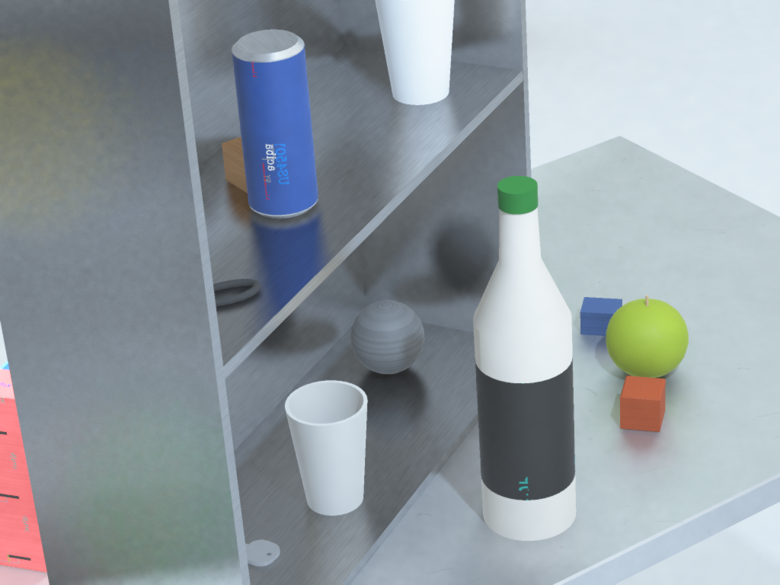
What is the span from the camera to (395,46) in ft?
5.449

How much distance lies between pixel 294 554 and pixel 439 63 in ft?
1.368

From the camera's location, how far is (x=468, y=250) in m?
1.853

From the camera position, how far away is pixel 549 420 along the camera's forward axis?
1.576 meters

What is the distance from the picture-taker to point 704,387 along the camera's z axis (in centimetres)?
180.7

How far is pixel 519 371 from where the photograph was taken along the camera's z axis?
1549 mm

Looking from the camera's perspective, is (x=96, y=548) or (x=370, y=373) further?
(x=370, y=373)

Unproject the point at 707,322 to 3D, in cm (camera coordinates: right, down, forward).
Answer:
(29.7, 2.8, 190.2)

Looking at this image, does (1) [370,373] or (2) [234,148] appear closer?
(2) [234,148]

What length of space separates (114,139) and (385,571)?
19.11 inches

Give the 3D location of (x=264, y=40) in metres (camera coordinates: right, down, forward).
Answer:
(-0.091, -0.184, 1.481)

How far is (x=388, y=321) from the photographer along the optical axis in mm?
1803

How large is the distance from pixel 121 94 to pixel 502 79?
53.3cm

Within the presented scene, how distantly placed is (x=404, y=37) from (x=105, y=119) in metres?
0.433

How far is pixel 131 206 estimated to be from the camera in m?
1.301

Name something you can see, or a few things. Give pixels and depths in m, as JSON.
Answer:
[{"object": "cup", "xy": [330, 443], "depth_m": 1.614}, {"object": "cube", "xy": [642, 404], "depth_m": 1.739}]

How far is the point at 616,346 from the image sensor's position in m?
1.799

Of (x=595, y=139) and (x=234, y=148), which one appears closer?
(x=234, y=148)
